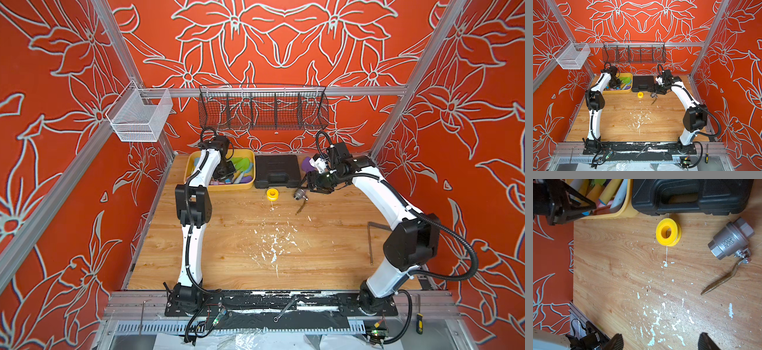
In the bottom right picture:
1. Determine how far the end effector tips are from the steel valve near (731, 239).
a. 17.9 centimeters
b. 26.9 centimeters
a.
